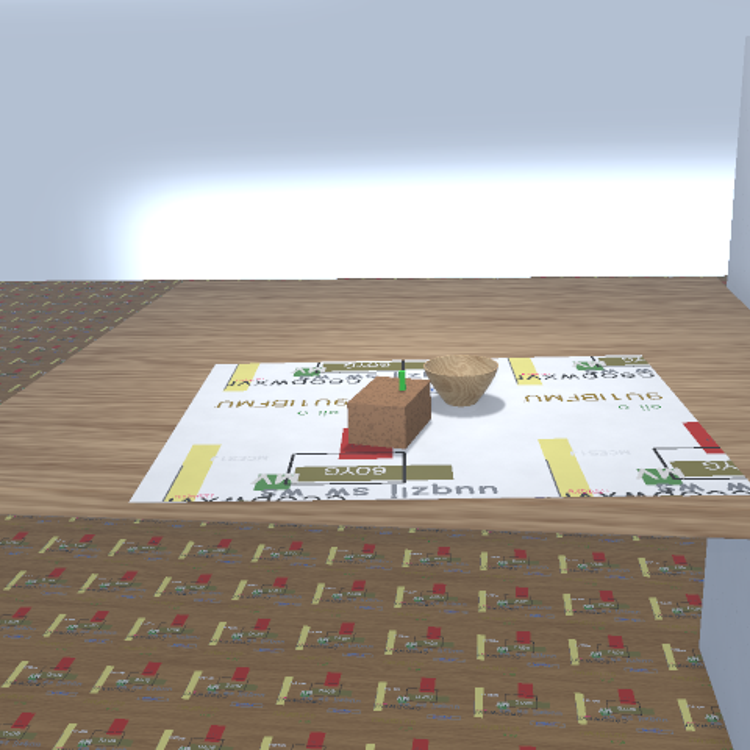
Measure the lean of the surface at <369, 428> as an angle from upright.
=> Approximately 0 deg.
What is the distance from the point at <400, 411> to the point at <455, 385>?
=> Approximately 0.124 meters.
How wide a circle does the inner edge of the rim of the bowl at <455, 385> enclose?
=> Approximately 0.082 meters.
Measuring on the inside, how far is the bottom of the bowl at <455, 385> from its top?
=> Approximately 0.036 meters.
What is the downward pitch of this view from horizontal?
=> Approximately 17 deg.
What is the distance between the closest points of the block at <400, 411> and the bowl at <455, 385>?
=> Approximately 0.025 meters.
